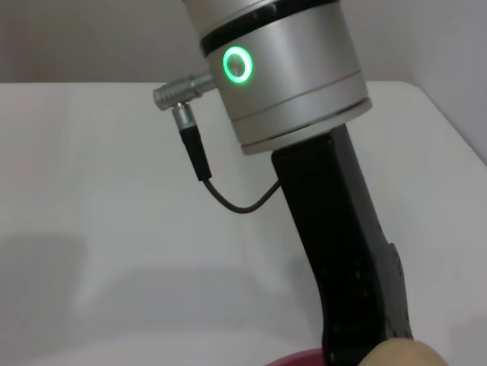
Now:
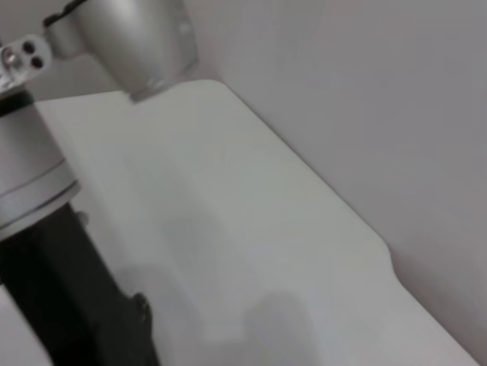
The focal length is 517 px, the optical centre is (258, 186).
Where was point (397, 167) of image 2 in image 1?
out of view
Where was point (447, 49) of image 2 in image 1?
out of view
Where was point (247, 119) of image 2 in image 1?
[445, 130]
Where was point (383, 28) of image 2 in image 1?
out of view
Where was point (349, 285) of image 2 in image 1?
out of view
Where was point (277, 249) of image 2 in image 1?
[468, 278]
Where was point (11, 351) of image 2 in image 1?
[200, 315]
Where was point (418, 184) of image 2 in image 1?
out of view
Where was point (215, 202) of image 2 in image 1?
[402, 213]
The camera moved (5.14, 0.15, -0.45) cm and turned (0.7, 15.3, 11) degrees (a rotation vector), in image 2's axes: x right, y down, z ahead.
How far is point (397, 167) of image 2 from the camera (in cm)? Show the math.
Match in image 1: out of view, so can't triangulate
Depth ≈ 47.8 cm
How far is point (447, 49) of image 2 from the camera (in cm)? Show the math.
Match in image 1: out of view, so can't triangulate
Depth ≈ 39.9 cm
